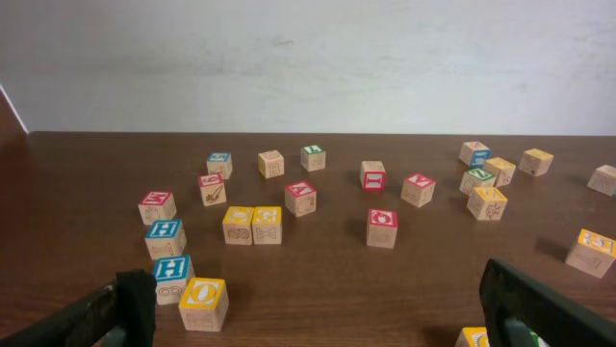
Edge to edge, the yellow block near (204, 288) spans 2.9 cm.
